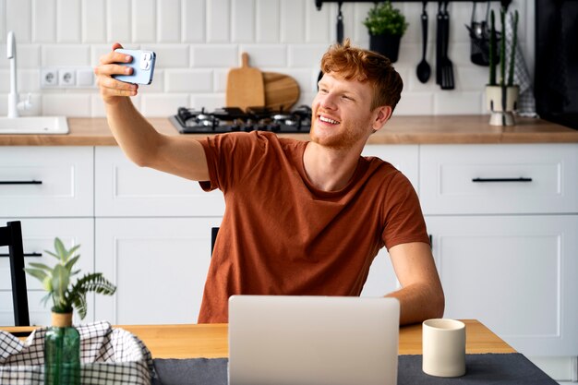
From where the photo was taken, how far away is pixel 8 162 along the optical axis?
316 centimetres

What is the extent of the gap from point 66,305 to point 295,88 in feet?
8.90

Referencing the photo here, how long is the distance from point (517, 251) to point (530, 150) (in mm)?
357

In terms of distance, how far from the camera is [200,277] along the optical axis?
10.8ft

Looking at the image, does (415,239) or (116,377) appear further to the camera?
(415,239)

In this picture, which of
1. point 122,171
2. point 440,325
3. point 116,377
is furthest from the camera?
point 122,171

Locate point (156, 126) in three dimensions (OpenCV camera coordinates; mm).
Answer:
(-488, -242, 3520)

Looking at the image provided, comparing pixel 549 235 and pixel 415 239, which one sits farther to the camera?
pixel 549 235

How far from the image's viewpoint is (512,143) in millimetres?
3295

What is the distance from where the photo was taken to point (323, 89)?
2139mm

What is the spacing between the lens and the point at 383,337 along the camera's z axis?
137 centimetres

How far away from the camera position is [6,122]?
367 cm

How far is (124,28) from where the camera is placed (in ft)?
12.5

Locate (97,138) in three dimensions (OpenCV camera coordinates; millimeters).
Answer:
(-633, -177, 3154)

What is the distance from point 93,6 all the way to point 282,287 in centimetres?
209

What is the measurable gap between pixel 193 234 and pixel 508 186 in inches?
43.3

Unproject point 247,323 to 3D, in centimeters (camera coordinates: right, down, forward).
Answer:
(-6, 19, 135)

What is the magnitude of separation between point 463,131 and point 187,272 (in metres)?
1.07

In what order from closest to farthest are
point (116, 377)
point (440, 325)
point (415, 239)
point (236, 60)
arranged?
point (116, 377)
point (440, 325)
point (415, 239)
point (236, 60)

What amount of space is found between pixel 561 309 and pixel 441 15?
4.21ft

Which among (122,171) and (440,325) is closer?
(440,325)

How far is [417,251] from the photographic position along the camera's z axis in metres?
2.01

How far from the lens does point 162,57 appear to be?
12.6 ft
